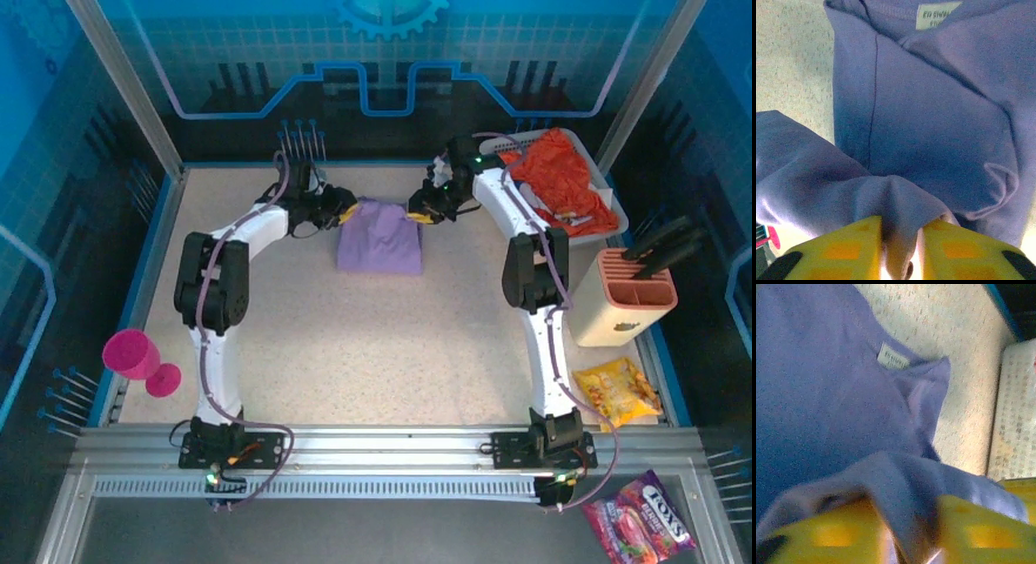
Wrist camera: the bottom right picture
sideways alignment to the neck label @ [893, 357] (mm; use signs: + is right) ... -17
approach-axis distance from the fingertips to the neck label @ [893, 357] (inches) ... 6.1
